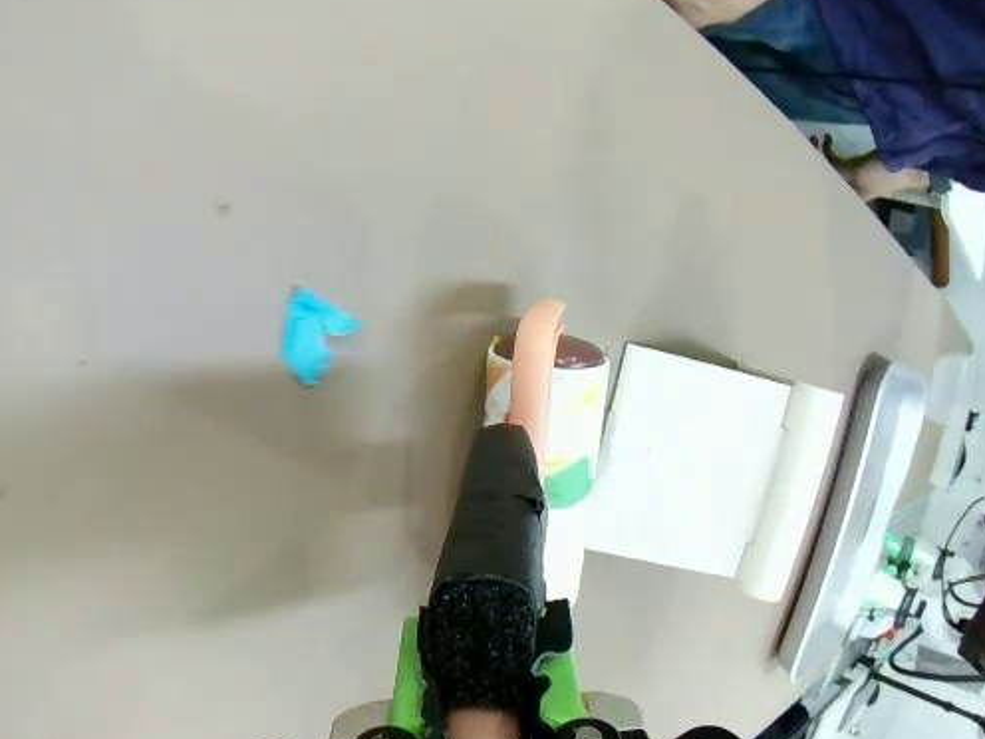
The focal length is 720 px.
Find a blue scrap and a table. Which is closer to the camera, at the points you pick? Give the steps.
Blue scrap: pixel (312, 332), depth ≈ 21.8 cm
Table: pixel (28, 239), depth ≈ 15.6 cm
Depths: 15.6 < 21.8
Closer to the camera: table
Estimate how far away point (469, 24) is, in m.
0.221
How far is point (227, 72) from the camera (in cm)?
17.6
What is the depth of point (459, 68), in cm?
22.4
